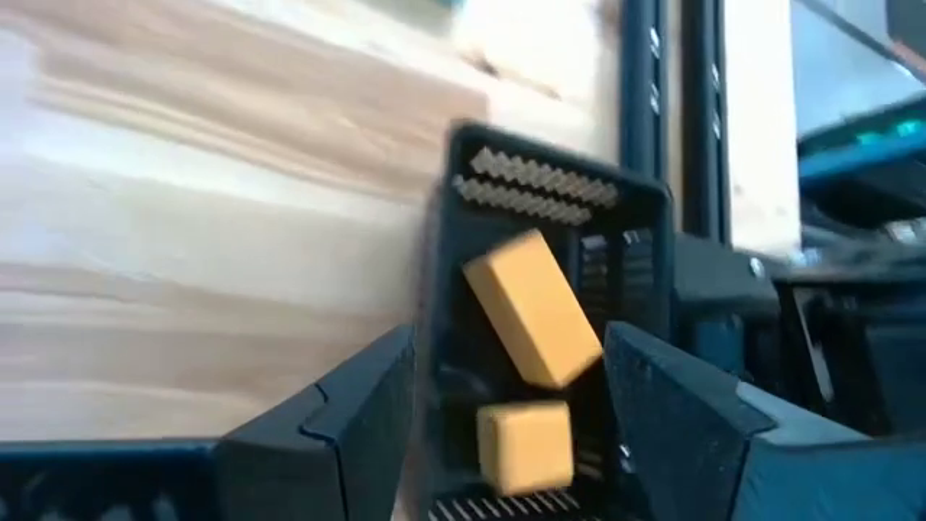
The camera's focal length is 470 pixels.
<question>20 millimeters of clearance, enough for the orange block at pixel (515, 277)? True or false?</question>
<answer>False</answer>
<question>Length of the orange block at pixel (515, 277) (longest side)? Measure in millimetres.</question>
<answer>Roughly 66 millimeters</answer>
